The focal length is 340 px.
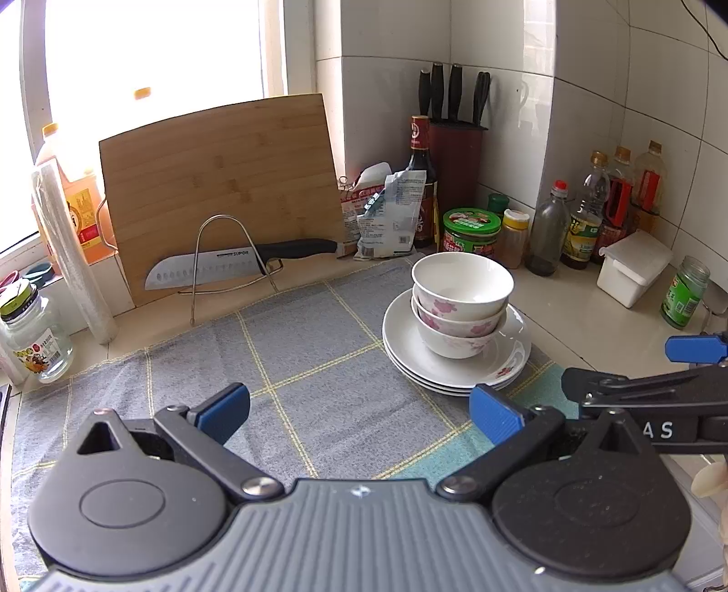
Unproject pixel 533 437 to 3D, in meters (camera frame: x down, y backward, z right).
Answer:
(0.036, -0.079, 0.047)

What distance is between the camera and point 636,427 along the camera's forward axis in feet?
0.221

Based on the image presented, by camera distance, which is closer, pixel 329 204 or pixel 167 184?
pixel 167 184

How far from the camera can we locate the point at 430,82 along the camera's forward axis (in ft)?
1.600

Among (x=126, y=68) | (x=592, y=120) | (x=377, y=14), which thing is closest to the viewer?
(x=126, y=68)

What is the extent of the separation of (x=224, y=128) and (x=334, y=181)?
7.64 inches

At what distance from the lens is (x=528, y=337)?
37.3cm

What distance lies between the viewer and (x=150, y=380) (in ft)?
1.254

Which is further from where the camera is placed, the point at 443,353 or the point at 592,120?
the point at 592,120

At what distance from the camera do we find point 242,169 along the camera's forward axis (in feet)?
1.457

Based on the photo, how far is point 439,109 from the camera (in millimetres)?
564

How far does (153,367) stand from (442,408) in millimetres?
378

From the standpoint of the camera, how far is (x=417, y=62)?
527 millimetres

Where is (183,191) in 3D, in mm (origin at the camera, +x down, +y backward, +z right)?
(-161, -412, -248)

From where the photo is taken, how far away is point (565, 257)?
0.579 metres

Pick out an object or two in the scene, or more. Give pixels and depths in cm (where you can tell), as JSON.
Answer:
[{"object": "bamboo cutting board", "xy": [218, 182], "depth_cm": 43.2}, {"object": "knife", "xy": [240, 267], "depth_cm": 47.5}, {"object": "glass jar", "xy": [33, 333]}, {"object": "bowls", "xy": [462, 303], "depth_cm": 31.3}]

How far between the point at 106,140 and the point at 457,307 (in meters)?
0.505

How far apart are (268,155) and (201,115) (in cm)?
12.2
